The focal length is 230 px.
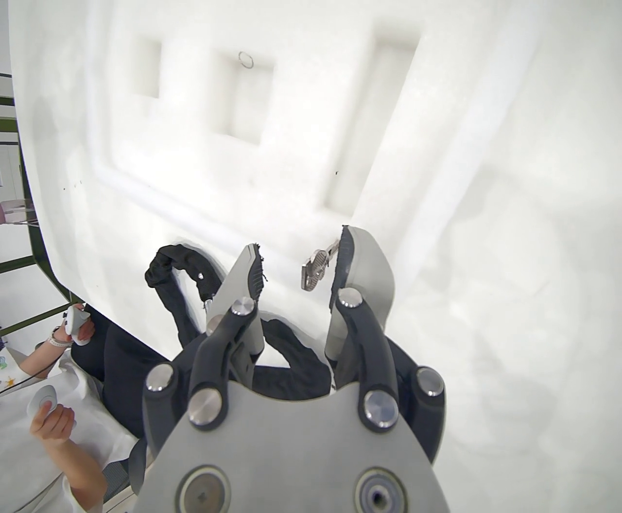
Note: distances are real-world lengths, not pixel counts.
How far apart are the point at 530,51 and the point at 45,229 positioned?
68.1cm

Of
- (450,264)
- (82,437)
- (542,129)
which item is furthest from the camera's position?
(82,437)

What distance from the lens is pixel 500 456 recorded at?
0.182 meters

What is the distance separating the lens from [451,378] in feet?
0.592

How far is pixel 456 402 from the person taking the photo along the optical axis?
0.186m

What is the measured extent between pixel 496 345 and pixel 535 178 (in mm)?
116

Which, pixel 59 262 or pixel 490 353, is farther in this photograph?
pixel 59 262

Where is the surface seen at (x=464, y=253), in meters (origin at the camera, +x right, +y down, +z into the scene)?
(0.108, 0.002, 0.149)

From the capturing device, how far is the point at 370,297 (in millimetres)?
86

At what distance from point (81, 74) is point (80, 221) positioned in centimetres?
20.8

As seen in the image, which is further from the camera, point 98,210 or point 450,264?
point 98,210

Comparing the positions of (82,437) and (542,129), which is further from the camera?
(82,437)

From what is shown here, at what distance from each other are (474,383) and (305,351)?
0.459 ft

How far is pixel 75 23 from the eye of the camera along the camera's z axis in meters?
0.225

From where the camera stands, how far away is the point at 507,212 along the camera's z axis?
13.0 centimetres

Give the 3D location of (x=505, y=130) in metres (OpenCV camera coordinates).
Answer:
(0.113, -0.066, 0.119)

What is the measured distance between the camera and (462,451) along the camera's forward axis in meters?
0.197

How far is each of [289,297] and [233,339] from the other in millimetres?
149

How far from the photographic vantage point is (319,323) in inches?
8.64

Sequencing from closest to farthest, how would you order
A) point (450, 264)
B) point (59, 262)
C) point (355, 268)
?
point (355, 268) → point (450, 264) → point (59, 262)

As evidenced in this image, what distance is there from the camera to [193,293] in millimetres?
280

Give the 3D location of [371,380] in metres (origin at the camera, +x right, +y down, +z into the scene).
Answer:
(0.019, 0.035, 0.061)

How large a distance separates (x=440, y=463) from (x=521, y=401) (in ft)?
0.366
